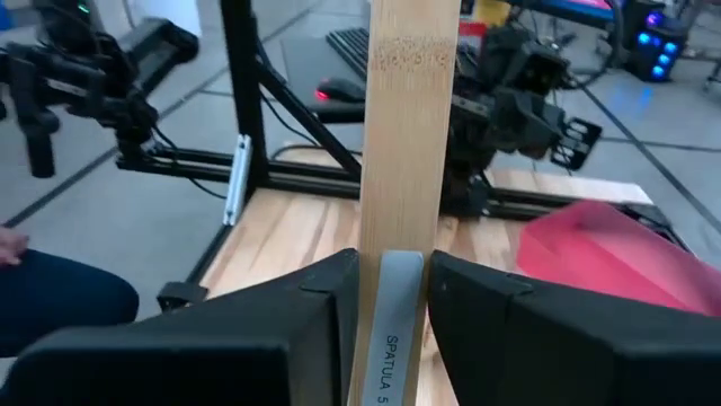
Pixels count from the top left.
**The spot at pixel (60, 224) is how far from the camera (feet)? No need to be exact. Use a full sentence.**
The spot at pixel (60, 224) has a depth from the camera of 6 feet.

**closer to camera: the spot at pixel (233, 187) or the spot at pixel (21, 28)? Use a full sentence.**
Between the spot at pixel (233, 187) and the spot at pixel (21, 28), the one that comes first in depth is the spot at pixel (233, 187).

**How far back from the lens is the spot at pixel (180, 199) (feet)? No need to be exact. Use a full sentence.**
The scene depth at the spot at pixel (180, 199) is 7 feet.

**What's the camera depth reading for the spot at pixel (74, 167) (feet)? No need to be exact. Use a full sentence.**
The picture puts the spot at pixel (74, 167) at a depth of 7 feet.

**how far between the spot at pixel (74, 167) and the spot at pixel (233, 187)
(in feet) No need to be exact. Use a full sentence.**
The estimated distance from the spot at pixel (233, 187) to the spot at pixel (74, 167) is 7 feet.

